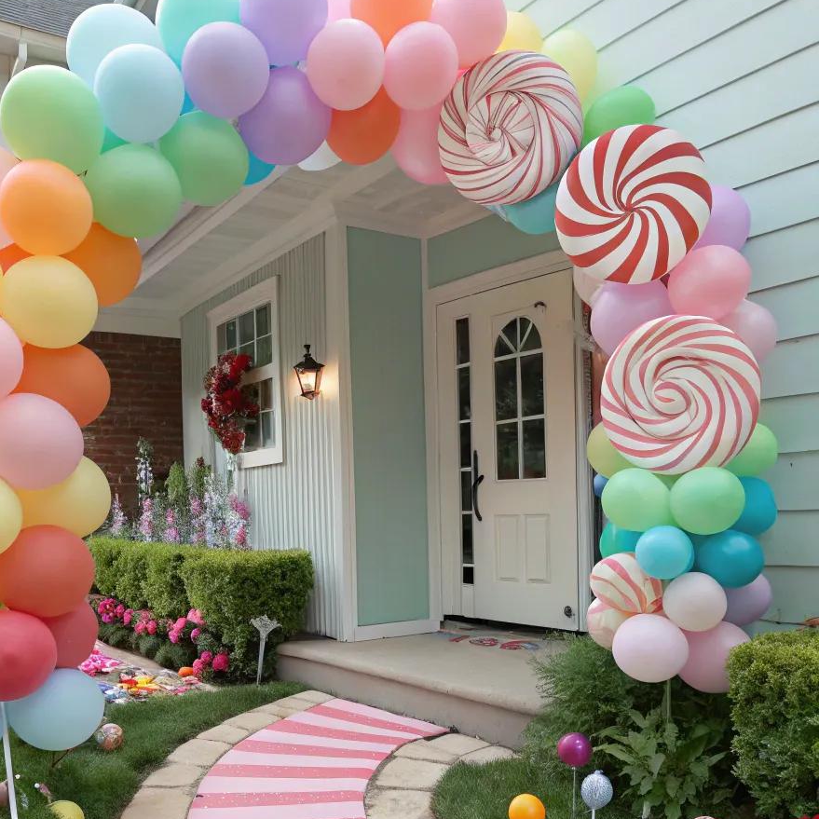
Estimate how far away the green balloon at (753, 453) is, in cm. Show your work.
Edge pixels: (772, 431), (739, 478)
Real span ~ 18.0 cm
Apparent span = sqrt((772 - 739)**2 + (478 - 431)**2) = 57 px
Focal length ~ 820 px
Depth = focal length * real span / apparent span = 820 * 18.0 / 57 = 258.9 cm
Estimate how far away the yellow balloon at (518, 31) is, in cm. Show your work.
Edge pixels: (500, 43), (543, 43)
Real span ~ 16.4 cm
Apparent span = 543 - 500 = 43 px
Depth = focal length * real span / apparent span = 820 * 16.4 / 43 = 312.7 cm
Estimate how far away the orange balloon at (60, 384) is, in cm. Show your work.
Edge pixels: (15, 390), (111, 390)
Real span ~ 28.3 cm
Apparent span = 111 - 15 = 96 px
Depth = focal length * real span / apparent span = 820 * 28.3 / 96 = 241.7 cm
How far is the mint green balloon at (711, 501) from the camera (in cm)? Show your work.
Edge pixels: (668, 500), (745, 500)
Real span ~ 22.0 cm
Apparent span = 745 - 668 = 77 px
Depth = focal length * real span / apparent span = 820 * 22.0 / 77 = 234.3 cm
